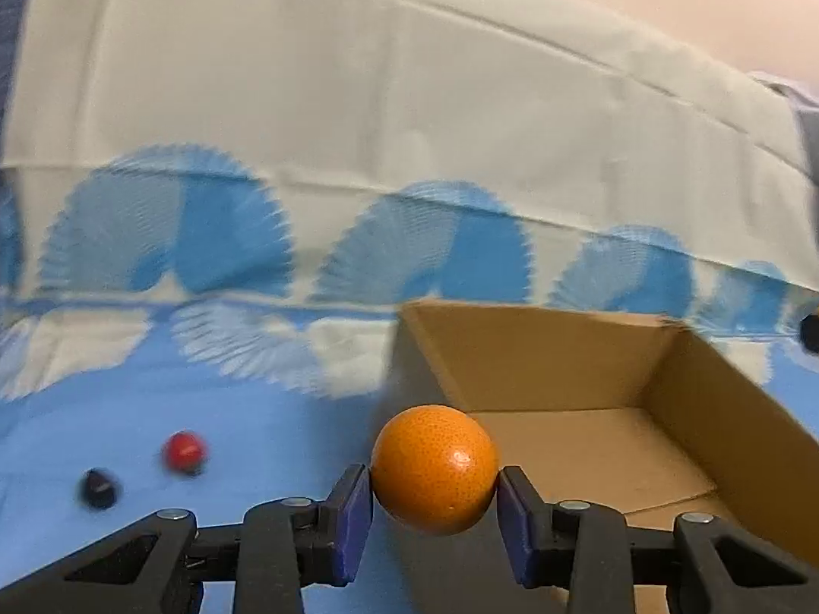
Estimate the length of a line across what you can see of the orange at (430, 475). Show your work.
Actual size ≈ 3.4 cm
Opposite edges: (407, 523), (462, 413)
Size in pixels = √((462 − 407)² + (523 − 413)²) = 123 px
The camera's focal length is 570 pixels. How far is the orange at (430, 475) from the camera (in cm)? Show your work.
Depth = focal length × actual size ÷ size in pixels = 570 × 3.4 ÷ 123 = 15.8 cm
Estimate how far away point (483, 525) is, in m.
0.27
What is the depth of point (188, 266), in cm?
54.2
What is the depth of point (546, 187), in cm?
67.8
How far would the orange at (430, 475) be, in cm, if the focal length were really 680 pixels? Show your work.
Depth = focal length × actual size ÷ size in pixels = 680 × 3.4 ÷ 123 = 18.8 cm
